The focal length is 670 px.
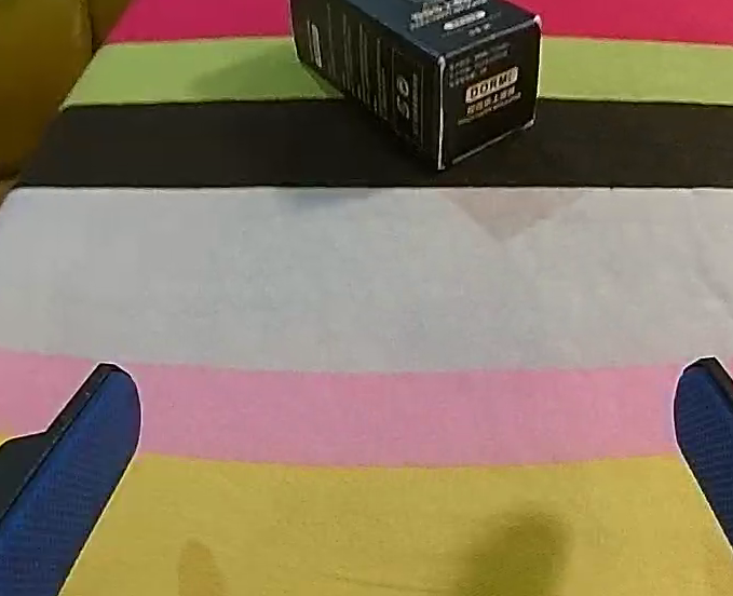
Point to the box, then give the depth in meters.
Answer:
[415,49], 0.167 meters

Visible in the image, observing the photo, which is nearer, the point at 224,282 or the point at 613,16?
the point at 224,282

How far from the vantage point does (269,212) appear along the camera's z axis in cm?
18.3

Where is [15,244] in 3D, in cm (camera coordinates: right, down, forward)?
(-10.5, -1.2, 18.0)

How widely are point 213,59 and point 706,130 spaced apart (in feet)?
0.60

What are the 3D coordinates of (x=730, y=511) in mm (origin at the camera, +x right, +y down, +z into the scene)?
(55, 35, 88)

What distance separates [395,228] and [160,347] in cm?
6.9

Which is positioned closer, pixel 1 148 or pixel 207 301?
pixel 207 301

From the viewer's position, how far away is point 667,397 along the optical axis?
0.458 ft

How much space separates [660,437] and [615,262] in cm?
5.1

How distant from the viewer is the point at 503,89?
0.18 metres

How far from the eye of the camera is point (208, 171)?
196 millimetres

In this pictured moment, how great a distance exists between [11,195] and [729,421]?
0.677 feet

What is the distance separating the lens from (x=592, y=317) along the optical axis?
155 millimetres

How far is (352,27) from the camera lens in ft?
0.62

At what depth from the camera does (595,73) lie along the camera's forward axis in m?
0.22

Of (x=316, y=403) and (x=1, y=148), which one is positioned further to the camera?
(x=1, y=148)

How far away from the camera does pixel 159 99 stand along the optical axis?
22.1cm
